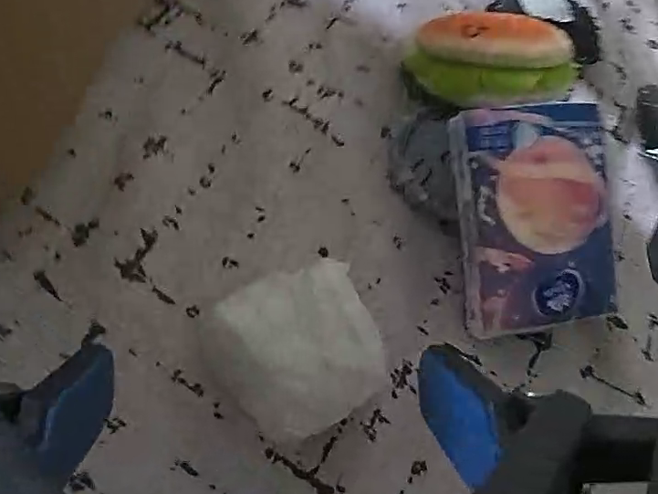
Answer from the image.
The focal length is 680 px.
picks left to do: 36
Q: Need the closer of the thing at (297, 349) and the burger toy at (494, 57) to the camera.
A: the thing at (297, 349)
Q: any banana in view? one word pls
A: No
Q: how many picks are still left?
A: 36 picks left
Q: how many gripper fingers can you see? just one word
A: Two
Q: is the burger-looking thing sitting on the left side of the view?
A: No, it's at the upper right.
